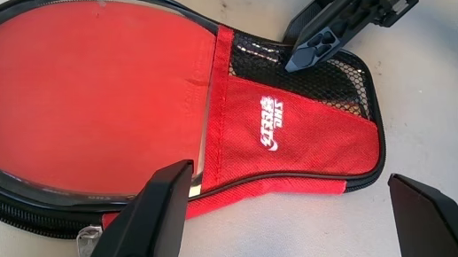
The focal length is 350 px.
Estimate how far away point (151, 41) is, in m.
0.258
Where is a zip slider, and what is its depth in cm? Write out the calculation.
Pixel: (89, 235)
Opposite edges: (79, 256), (94, 226)
Size in pixels = √((94 − 79)² + (256 − 226)²) = 34 px
True size ≈ 1.9 cm
Depth = focal length × true size / size in pixels = 350 × 1.9 / 34 = 19.6 cm
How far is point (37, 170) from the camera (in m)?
0.204
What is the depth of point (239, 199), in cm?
23.0
